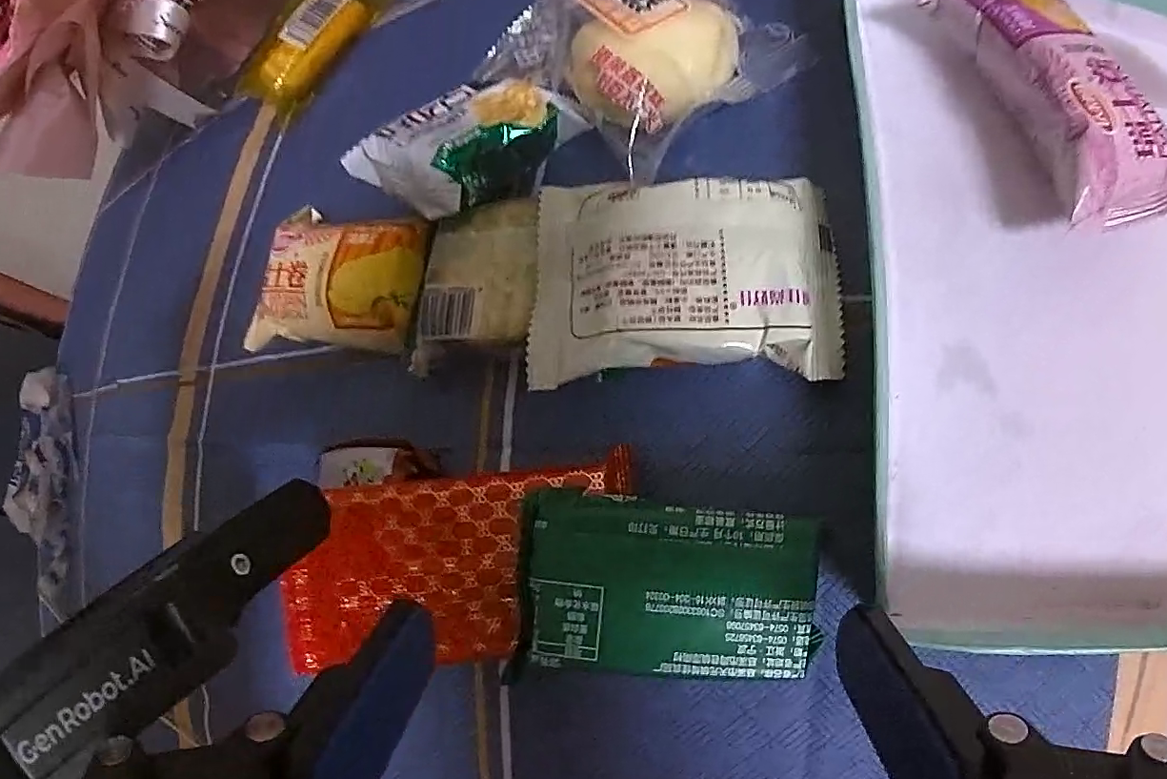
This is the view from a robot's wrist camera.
quick one: does the green packet at <638, 587> move right or left to get to the red packet at <437, 544>? -> left
Is the green packet at <638, 587> broader than 9cm? -> no
The green packet at <638, 587> stays put; if you carried the white tray at <1131, 432> there, would you move it right or left across the image? -> left
Considering only the vertical axis of the image, is the green packet at <638, 587> down or up from the white tray at <1131, 432>? -> down
